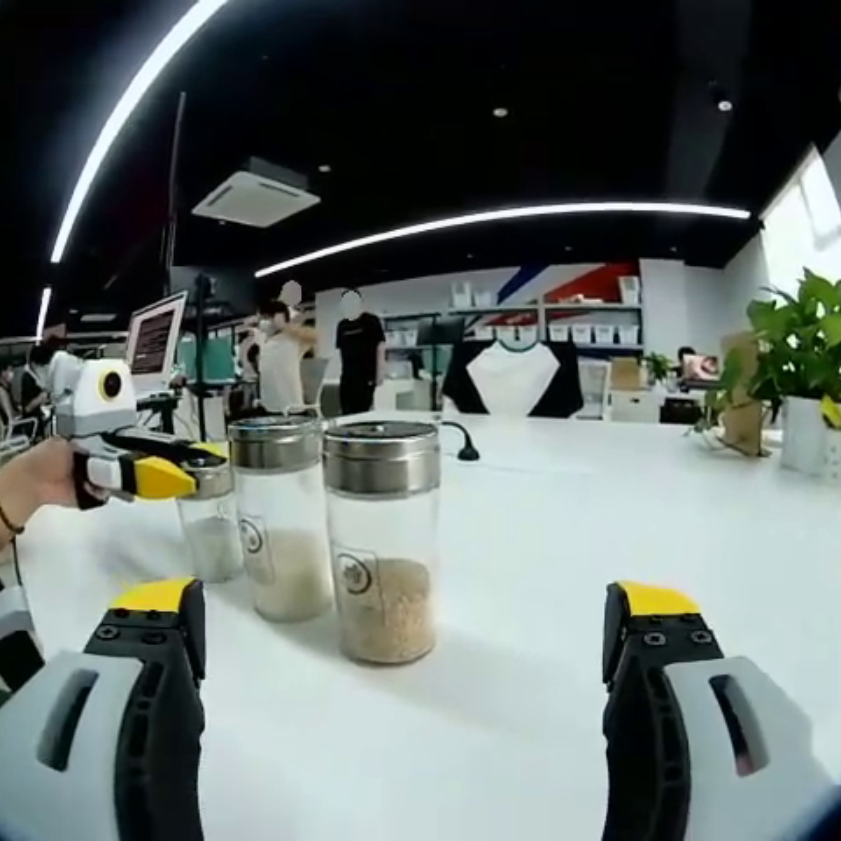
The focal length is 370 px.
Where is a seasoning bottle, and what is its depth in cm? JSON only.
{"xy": [379, 463], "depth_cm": 14.2}
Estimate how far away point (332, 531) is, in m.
0.16
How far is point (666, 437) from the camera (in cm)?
72.9
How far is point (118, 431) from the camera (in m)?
0.26
